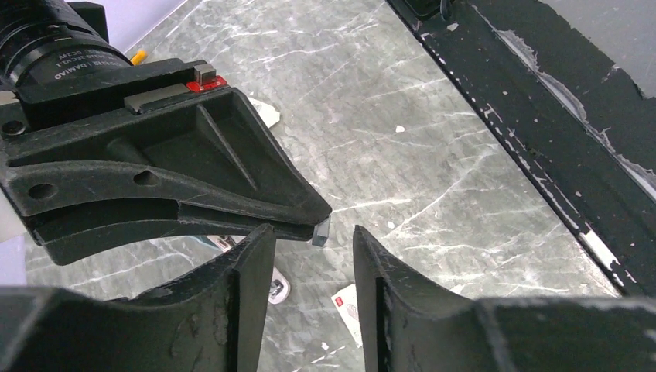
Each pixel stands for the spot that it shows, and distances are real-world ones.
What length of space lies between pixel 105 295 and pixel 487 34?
59.9 centimetres

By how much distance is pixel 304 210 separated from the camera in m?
0.157

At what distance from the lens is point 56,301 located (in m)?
0.033

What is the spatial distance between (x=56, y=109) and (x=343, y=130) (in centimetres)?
29.8

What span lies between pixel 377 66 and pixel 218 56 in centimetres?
25.6

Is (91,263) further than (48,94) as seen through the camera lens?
Yes

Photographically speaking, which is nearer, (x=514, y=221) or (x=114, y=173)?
(x=114, y=173)

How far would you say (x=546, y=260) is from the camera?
11.47 inches

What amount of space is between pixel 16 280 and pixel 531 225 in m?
0.744

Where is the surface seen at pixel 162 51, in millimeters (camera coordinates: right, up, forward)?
(-281, 232, 564)

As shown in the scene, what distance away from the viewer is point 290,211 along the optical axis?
0.508ft

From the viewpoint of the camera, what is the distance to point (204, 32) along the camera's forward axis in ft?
1.751

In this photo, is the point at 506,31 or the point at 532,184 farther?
the point at 506,31

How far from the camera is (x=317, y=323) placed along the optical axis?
0.353 m

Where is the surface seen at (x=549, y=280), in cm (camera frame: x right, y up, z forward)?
(19.3, -8.0, 28.7)

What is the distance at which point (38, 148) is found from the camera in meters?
0.116

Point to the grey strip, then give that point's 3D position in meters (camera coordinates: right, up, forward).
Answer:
(321, 231), at (-0.003, -0.021, 0.164)

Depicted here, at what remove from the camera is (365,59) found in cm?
40.9
